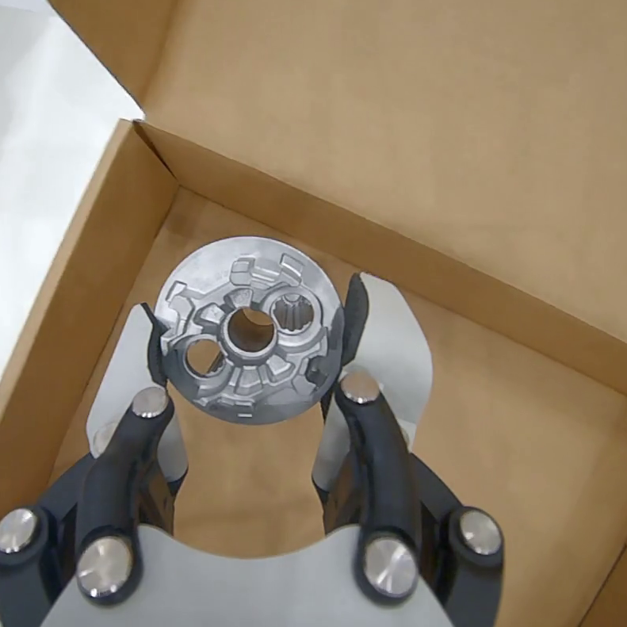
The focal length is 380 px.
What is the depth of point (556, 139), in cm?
12.1
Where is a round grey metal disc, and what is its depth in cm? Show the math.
Pixel: (268, 376)
Endpoints: (236, 237), (267, 422)
Size in the image = sqrt((267 - 236)**2 + (422 - 237)**2) = 188 px
True size ~ 5.4 cm
Depth = focal length * true size / size in the image = 380 * 5.4 / 188 = 10.9 cm
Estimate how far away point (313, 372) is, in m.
0.109
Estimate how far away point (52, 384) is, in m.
0.170
